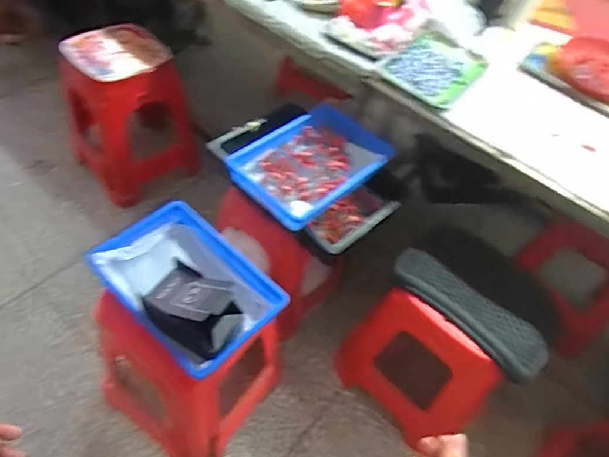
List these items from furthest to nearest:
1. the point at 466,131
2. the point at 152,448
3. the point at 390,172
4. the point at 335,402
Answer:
the point at 390,172 → the point at 335,402 → the point at 152,448 → the point at 466,131

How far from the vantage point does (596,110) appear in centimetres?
117.7

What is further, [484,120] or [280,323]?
[280,323]

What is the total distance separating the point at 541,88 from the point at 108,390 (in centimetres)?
137.3

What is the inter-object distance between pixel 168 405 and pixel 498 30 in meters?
1.365

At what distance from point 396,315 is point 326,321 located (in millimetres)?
349

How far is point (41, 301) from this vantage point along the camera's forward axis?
137.7 cm

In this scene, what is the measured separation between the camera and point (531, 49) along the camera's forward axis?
1266 millimetres

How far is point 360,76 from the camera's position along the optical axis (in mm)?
1134

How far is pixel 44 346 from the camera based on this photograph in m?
1.315

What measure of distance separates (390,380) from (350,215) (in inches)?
19.01

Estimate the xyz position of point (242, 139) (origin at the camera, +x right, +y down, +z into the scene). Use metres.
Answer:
(-0.164, -0.234, 1.209)

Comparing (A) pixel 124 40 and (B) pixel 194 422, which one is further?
(A) pixel 124 40

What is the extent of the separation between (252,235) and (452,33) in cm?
76.2

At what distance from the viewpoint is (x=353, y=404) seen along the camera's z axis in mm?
1305

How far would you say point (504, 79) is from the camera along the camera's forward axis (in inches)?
46.65

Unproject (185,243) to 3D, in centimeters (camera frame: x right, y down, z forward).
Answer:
(-27.3, 3.4, 105.6)

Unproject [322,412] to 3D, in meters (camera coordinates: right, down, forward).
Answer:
(0.050, 0.520, 1.303)

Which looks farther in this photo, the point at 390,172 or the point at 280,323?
the point at 390,172

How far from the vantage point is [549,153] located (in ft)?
3.419

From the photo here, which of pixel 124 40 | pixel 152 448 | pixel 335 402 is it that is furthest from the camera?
pixel 124 40

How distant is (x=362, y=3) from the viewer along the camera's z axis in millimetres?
1197

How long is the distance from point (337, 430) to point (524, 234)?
922mm
